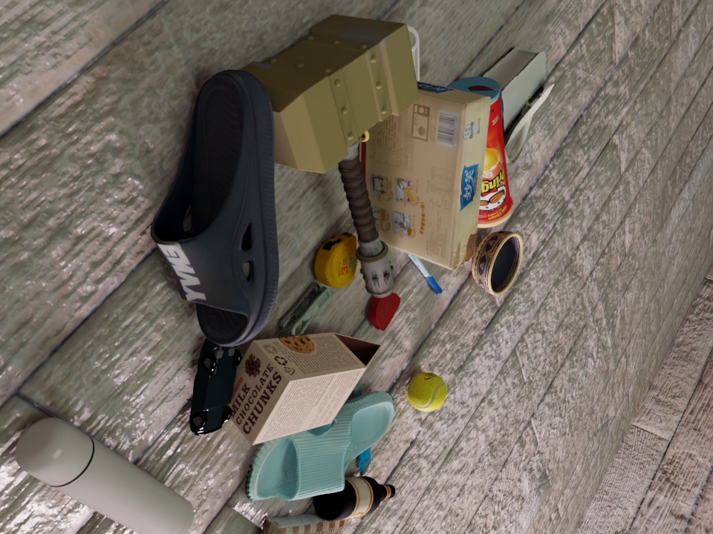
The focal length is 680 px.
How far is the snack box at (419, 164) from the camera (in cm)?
83.2
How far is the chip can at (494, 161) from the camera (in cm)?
100.9
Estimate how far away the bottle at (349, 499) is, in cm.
107.6
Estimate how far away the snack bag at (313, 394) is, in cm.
84.3
